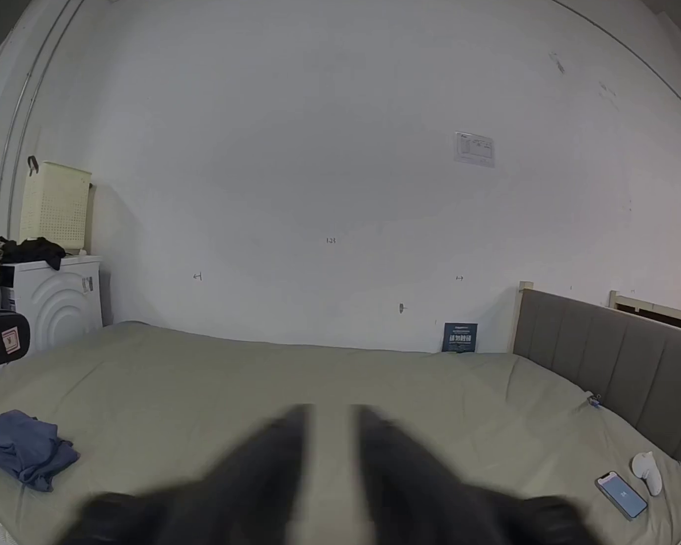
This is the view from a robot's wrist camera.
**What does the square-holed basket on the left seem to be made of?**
It looks like it is made of cream-coloured plastic.

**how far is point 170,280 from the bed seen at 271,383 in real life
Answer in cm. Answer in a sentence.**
I'd say 85.3 centimetres.

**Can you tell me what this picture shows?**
It shows a room with a large bed covered in a plain greenish-beige sheet against a bare pale wall, with a phone and some cloth lying on the bed, a white appliance on the left and a grey padded headboard on the right.

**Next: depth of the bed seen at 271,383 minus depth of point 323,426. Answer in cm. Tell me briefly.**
18.9 centimetres behind.

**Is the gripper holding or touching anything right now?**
No, the blurry dark jaws at the bottom don't appear to be holding anything.

